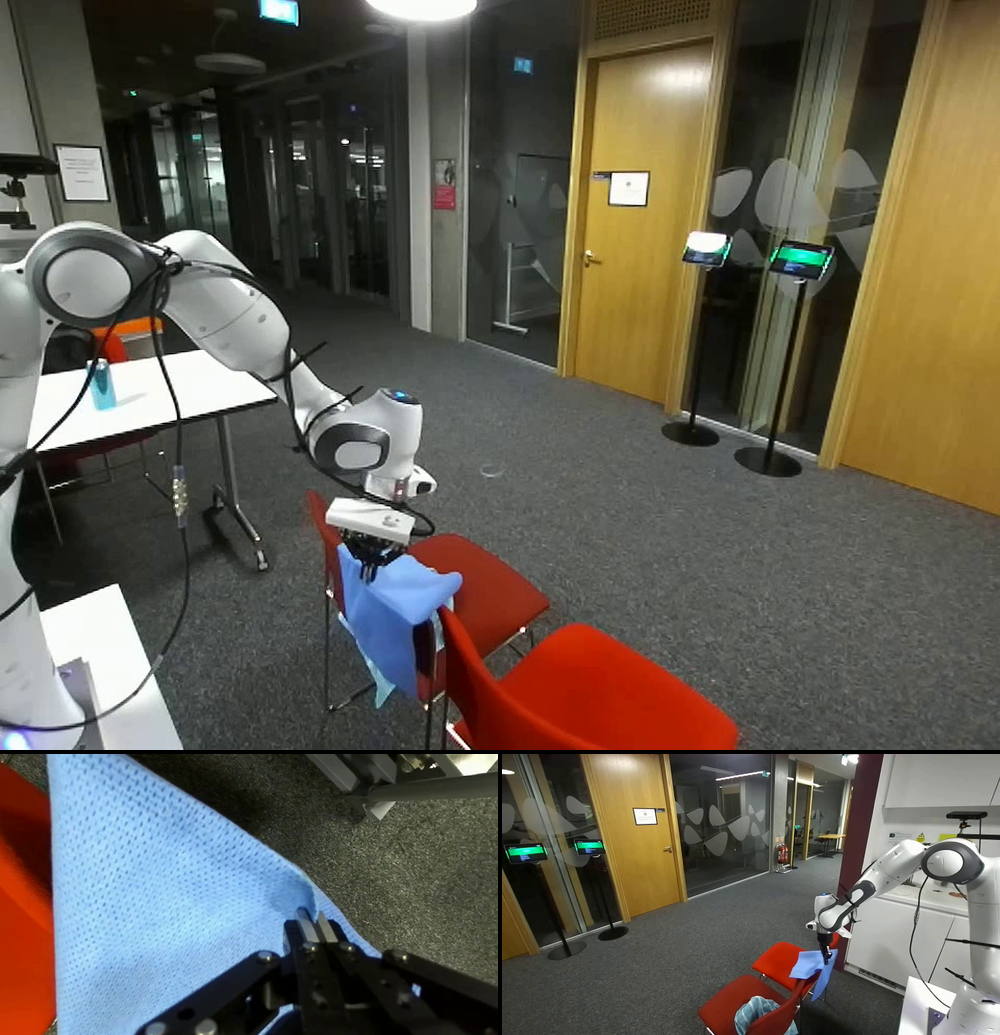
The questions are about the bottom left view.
Query: How much distance separates the camera from the spot at pixel x=46, y=940? Measure in inches. A rough figure will do. Spell it out.
Result: Nineteen inches
Query: For this image, determine the depth of the spot at pixel x=409, y=940. Measure in inches. A rough figure will do. Spell it out.
Result: Forty-five inches
Query: In this picture, how far from the camera is the spot at pixel x=362, y=853? Measure in inches. A rough figure will do. Spell it out.
Result: Forty-one inches
Query: I need the actual distance from the spot at pixel x=357, y=895 to the spot at pixel x=46, y=940, not the on-screen one. Measure in inches. A rough figure will do. Spell it out.
Result: Thirty-five inches
